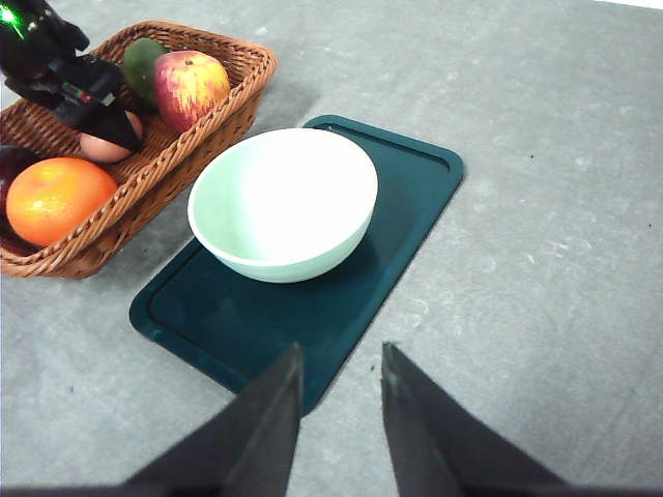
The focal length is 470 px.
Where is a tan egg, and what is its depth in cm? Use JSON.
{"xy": [96, 148], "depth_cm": 41.9}
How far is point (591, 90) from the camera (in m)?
0.459
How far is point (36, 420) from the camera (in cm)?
31.1
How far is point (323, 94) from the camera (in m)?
0.500
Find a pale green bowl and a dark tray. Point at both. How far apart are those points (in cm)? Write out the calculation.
Pale green bowl: pixel (282, 202), depth ~ 37.1 cm
Dark tray: pixel (414, 198), depth ~ 39.2 cm
Offset across the image ~ 10.9 cm
Depth offset = 39.2 - 37.1 = 2.1 cm
Straight-line distance = sqrt(offset across the image**2 + depth offset**2) = sqrt(10.9**2 + 2.1**2) = 11.1 cm
